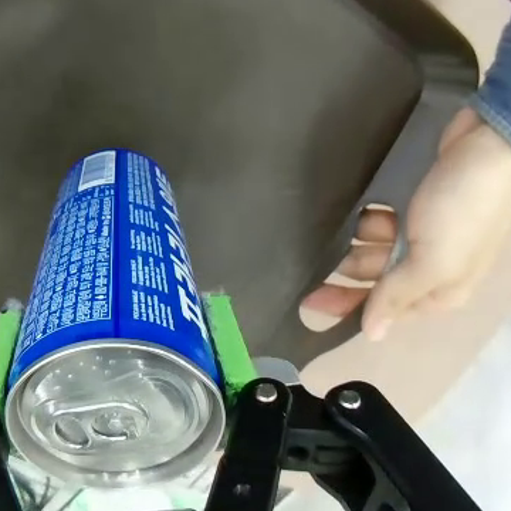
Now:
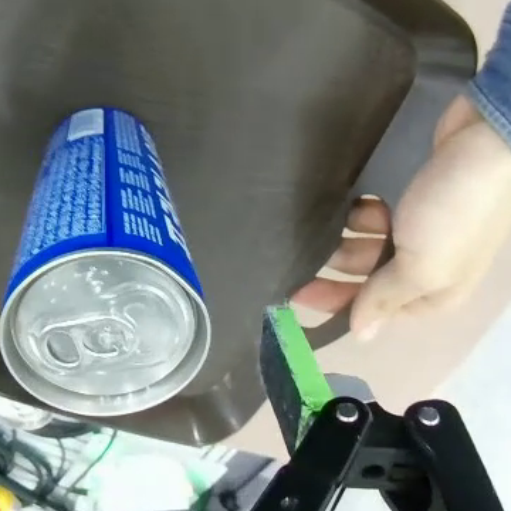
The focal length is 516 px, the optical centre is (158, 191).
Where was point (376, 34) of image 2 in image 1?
[387, 52]
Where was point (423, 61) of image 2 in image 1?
[429, 77]
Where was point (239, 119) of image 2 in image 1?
[261, 123]
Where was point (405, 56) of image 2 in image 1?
[412, 72]
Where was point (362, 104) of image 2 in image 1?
[372, 116]
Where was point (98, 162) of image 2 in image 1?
moved
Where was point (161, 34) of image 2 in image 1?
[196, 38]
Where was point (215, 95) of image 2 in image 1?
[241, 99]
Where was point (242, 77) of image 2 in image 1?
[266, 83]
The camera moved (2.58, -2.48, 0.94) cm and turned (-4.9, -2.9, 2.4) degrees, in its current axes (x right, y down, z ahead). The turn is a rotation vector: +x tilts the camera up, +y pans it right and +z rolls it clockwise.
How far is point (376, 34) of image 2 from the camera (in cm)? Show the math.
Match in image 1: (387, 52)
Lens distortion: too large to triangulate
Depth by eye ≈ 23.2 cm
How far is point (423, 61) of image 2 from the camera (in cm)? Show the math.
Match in image 1: (429, 77)
Lens distortion: too large to triangulate
Depth by eye ≈ 23.8 cm
